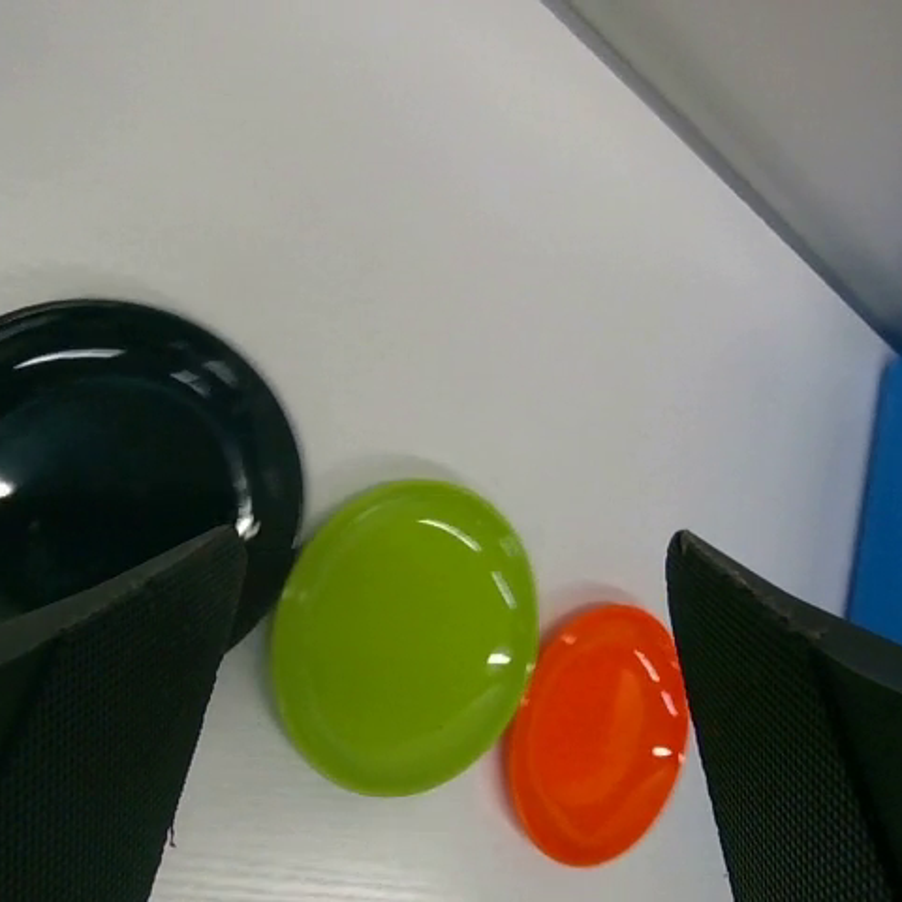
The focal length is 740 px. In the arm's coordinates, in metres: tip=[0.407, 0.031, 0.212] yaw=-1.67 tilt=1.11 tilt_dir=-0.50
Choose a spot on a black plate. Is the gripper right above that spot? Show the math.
Black plate: at (79, 436)
Where the gripper would land: (176, 529)
Error right in the image ≈ -0.039 m
Error up in the image ≈ 0.034 m
Image right, in the arm's axes = (cos(yaw), sin(yaw)) = (cos(-1.67), sin(-1.67)) = (-0.099, -0.995)
Image up, in the arm's axes = (-sin(yaw), cos(yaw)) = (0.995, -0.099)
Move = error right × image right + error up × image up = -0.039 × (-0.099, -0.995) + 0.034 × (0.995, -0.099) = (0.038, 0.035) m
Target = tip + move = (0.407, 0.031) + (0.038, 0.035) = (0.445, 0.066) m
Length of the move = √(0.038² + 0.035²) = 0.052 m
Lined up (within 0.02 m)? 0.052 ≥ 0.02, so no
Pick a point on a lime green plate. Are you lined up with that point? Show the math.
Lime green plate: at (406, 621)
Where the gripper would land: (176, 529)
Error right in the image ≈ 0.110 m
Error up in the image ≈ -0.044 m
Image right, in the arm's axes = (cos(yaw), sin(yaw)) = (cos(-1.67), sin(-1.67)) = (-0.099, -0.995)
Image up, in the arm's axes = (-sin(yaw), cos(yaw)) = (0.995, -0.099)
Move = error right × image right + error up × image up = 0.110 × (-0.099, -0.995) + (-0.044) × (0.995, -0.099) = (-0.055, -0.105) m
Target = tip + move = (0.407, 0.031) + (-0.055, -0.105) = (0.352, -0.074) m
Length of the move = √((-0.055)² + (-0.105)²) = 0.119 m
Lined up (within 0.02 m)? 0.119 ≥ 0.02, so no
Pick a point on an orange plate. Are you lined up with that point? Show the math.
Orange plate: at (598, 737)
Where the gripper would land: (176, 529)
Error right in the image ≈ 0.249 m
Error up in the image ≈ -0.124 m
Image right, in the arm's axes = (cos(yaw), sin(yaw)) = (cos(-1.67), sin(-1.67)) = (-0.099, -0.995)
Image up, in the arm's axes = (-sin(yaw), cos(yaw)) = (0.995, -0.099)
Move = error right × image right + error up × image up = 0.249 × (-0.099, -0.995) + (-0.124) × (0.995, -0.099) = (-0.148, -0.235) m
Target = tip + move = (0.407, 0.031) + (-0.148, -0.235) = (0.259, -0.204) m
Length of the move = √((-0.148)² + (-0.235)²) = 0.278 m
Lined up (within 0.02 m)? 0.278 ≥ 0.02, so no
